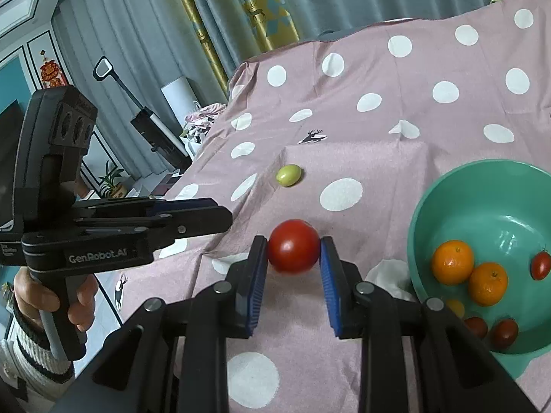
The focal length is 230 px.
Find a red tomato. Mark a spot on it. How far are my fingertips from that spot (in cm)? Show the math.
Where the fingertips would meet: pixel (297, 248), depth ≈ 12.9 cm
Red tomato: pixel (294, 246), depth ≈ 10.9 cm
Forward = object depth - fingertip depth = 10.9 - 12.9 = -2.0 cm
Right of the fingertips ≈ -0.1 cm
Down from the fingertips ≈ -0.7 cm
Straight-line distance = √(forward² + right² + down²) = √((-2.0)² + (-0.1)² + (-0.7)²) = 2.1 cm
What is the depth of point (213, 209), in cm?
15.3
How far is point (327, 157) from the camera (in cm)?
42.2
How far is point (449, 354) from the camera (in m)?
0.042
